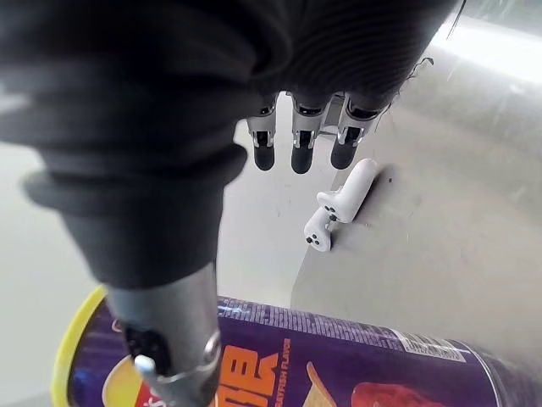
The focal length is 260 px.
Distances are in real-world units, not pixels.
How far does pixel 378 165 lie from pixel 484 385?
0.30 m

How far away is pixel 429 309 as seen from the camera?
0.683ft

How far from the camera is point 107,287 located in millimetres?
61

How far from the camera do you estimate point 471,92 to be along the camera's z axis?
0.22 meters

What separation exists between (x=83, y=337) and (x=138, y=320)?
0.275ft

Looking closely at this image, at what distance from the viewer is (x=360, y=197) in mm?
376

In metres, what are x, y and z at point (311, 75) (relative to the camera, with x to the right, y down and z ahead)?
(0.013, -0.040, 0.073)

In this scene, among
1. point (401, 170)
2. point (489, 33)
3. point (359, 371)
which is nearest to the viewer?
point (359, 371)

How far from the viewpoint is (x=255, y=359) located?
115 millimetres

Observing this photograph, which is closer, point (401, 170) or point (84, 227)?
point (84, 227)

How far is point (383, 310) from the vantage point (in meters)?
0.28

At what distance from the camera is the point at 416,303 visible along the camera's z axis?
0.23m

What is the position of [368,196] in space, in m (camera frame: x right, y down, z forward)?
(0.158, -0.026, 0.387)

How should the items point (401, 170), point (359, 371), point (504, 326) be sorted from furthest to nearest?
1. point (401, 170)
2. point (504, 326)
3. point (359, 371)

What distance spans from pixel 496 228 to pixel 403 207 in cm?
11.4

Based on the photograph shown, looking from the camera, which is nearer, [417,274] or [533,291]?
[533,291]

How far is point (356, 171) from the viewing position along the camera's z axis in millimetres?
368

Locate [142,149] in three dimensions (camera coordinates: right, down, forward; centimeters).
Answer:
(-2.2, -1.1, 4.6)

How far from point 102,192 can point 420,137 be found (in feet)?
1.05

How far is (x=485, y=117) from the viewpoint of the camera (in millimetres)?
202

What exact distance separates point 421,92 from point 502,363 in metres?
0.28

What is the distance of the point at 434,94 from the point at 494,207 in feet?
0.53

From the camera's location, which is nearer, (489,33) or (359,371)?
(359,371)
